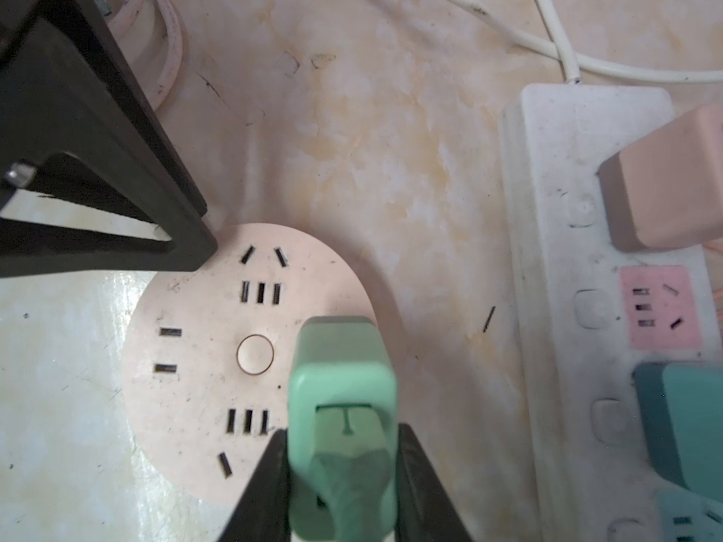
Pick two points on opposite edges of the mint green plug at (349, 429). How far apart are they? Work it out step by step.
Real size: about 2.5 cm
Opposite edges: (288, 429), (397, 429)
Size in pixels = 397 - 288 = 109 px
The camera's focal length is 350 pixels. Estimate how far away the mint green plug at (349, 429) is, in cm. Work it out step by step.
Depth = focal length * real size / size in pixels = 350 * 2.5 / 109 = 8.0 cm
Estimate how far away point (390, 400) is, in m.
0.081
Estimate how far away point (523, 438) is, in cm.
16.6
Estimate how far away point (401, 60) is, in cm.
19.9
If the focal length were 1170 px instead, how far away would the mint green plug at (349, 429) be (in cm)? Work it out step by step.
Depth = focal length * real size / size in pixels = 1170 * 2.5 / 109 = 26.8 cm
